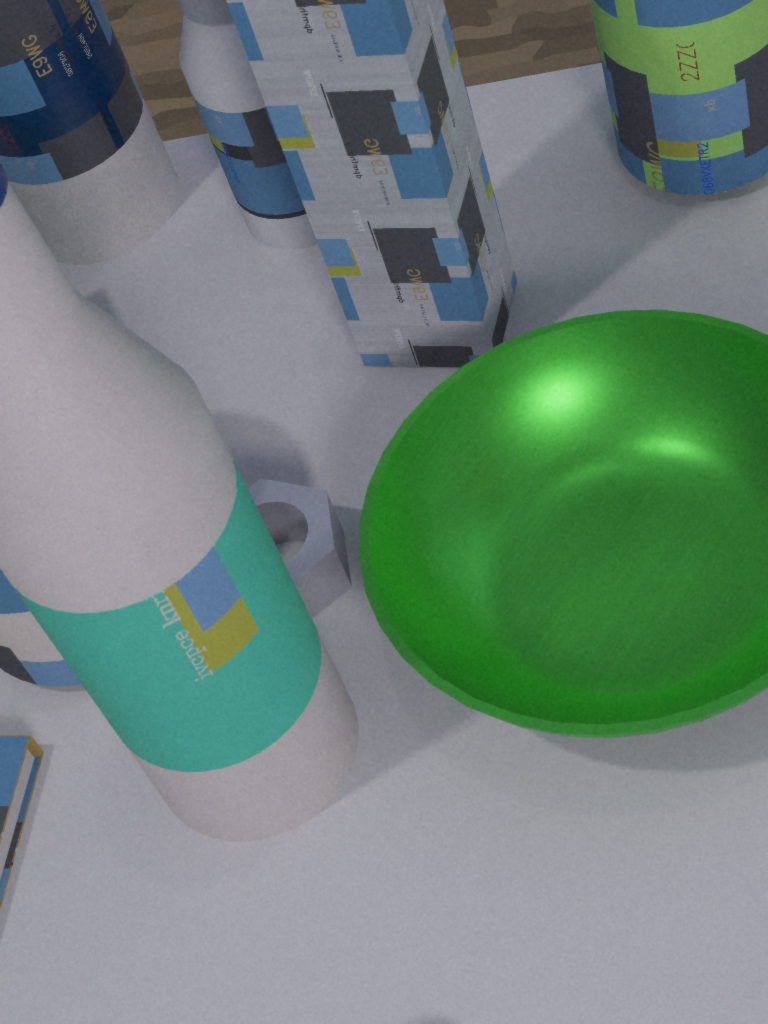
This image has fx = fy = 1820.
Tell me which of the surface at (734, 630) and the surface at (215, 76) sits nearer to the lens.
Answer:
the surface at (734, 630)
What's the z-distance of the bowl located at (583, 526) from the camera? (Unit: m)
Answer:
0.532 m
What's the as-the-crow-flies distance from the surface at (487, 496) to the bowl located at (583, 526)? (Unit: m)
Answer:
0.030 m
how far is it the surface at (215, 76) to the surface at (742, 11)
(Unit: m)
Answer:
0.165 m
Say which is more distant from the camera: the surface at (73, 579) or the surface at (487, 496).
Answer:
the surface at (487, 496)
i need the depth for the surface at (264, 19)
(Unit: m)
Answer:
0.484 m
